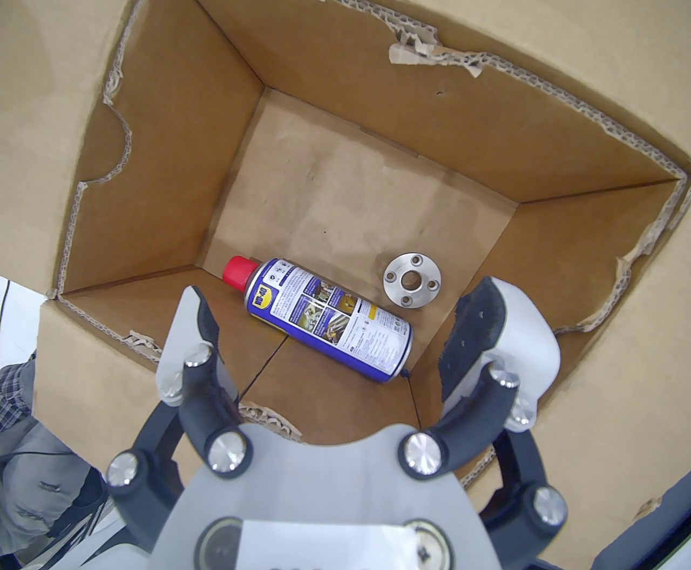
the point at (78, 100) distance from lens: 13.2 cm
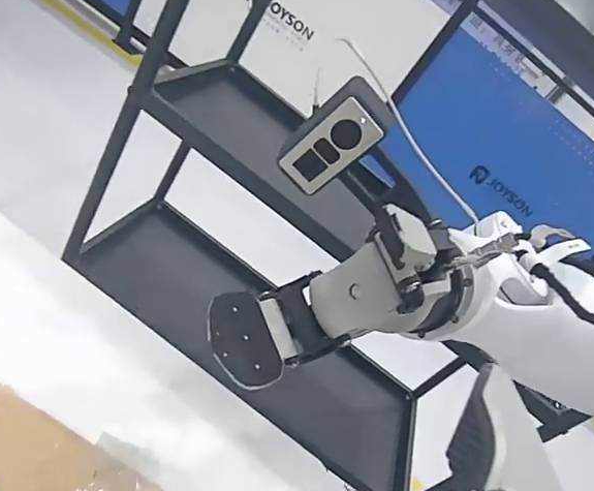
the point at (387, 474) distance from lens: 94.6 cm
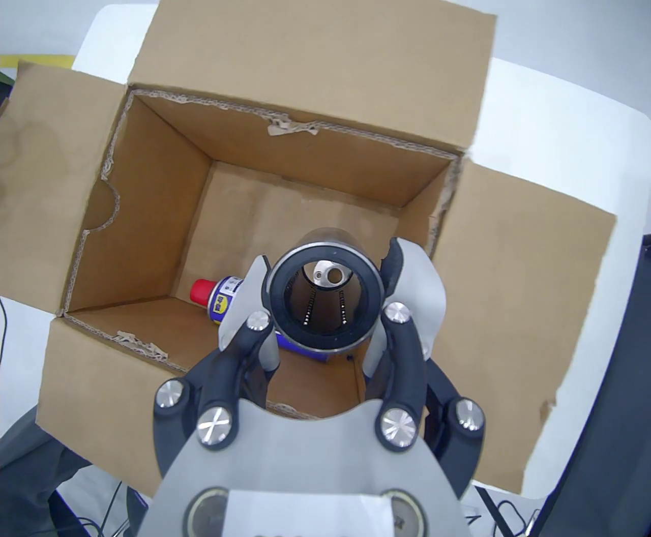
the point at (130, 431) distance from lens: 19.2 cm
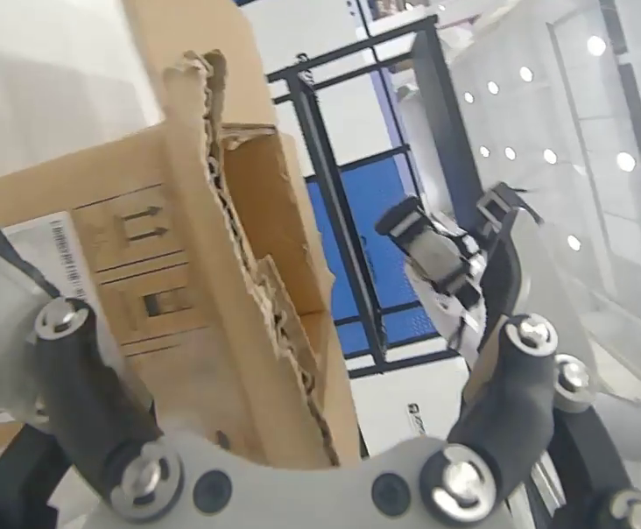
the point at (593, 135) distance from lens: 504.1 cm
